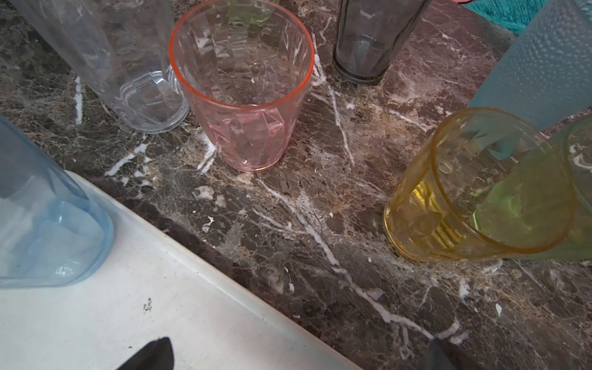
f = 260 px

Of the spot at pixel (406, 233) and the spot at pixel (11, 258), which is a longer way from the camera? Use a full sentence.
Of the two, the spot at pixel (406, 233) and the spot at pixel (11, 258), the farther is the spot at pixel (406, 233).
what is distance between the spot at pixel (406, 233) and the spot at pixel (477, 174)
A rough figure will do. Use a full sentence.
From the spot at pixel (406, 233) to the spot at pixel (477, 174) it is 0.07 m.
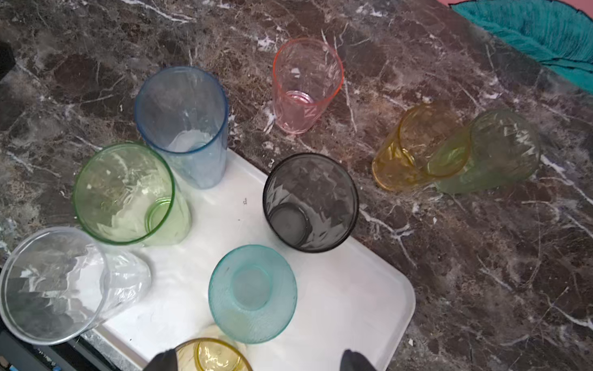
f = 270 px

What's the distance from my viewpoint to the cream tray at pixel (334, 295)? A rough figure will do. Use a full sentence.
The distance between the lens and the cream tray at pixel (334, 295) is 0.36 m.
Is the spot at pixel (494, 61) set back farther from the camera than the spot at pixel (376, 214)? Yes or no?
Yes
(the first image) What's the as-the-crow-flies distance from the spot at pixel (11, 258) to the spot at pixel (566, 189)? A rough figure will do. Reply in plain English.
Straight-line distance, the spot at pixel (11, 258) to the spot at pixel (566, 189): 0.28 m.
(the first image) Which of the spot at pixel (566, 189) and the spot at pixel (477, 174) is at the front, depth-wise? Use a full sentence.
Between the spot at pixel (566, 189) and the spot at pixel (477, 174), the one closer to the camera is the spot at pixel (566, 189).
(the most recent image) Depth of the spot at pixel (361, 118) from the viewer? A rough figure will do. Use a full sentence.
The camera sees the spot at pixel (361, 118) at a depth of 0.44 m.
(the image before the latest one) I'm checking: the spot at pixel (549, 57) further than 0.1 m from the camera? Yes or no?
Yes
